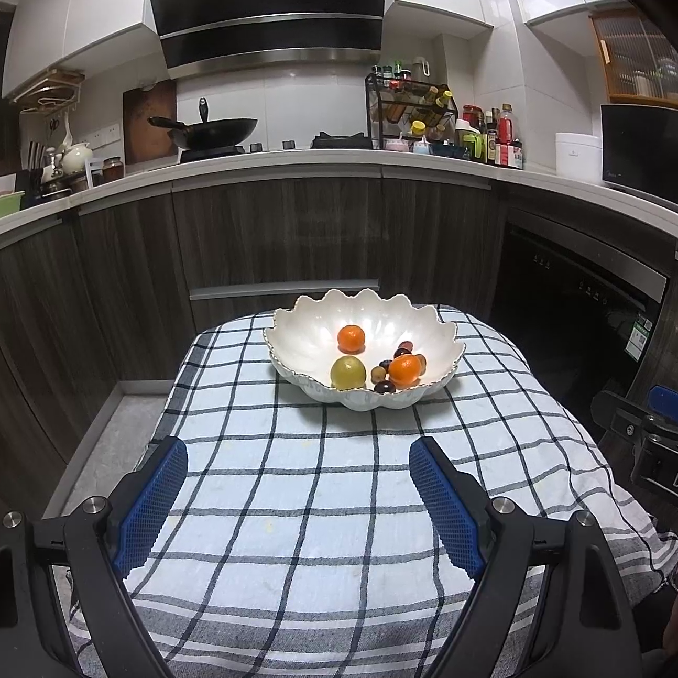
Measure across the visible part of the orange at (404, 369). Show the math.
Real size ≈ 4.8 cm
Edges: (393, 382), (417, 356)
Size in pixels = √((417 − 393)² + (382 − 356)²) = 35 px
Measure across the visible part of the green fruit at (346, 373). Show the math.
Real size ≈ 4.6 cm
Edges: (330, 373), (365, 373)
Size in pixels = 365 − 330 = 35 px
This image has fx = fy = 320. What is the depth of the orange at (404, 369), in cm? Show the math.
Depth = focal length × real size ÷ size in pixels = 320 × 4.8 ÷ 35 = 43.9 cm
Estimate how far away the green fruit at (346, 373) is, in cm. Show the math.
Depth = focal length × real size ÷ size in pixels = 320 × 4.6 ÷ 35 = 42.1 cm
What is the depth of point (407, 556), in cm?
23.1
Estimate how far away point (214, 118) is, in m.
1.085
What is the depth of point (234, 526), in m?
0.271
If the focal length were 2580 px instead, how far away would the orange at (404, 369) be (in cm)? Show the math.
Depth = focal length × real size ÷ size in pixels = 2580 × 4.8 ÷ 35 = 353.8 cm
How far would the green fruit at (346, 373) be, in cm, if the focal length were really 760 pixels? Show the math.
Depth = focal length × real size ÷ size in pixels = 760 × 4.6 ÷ 35 = 99.9 cm
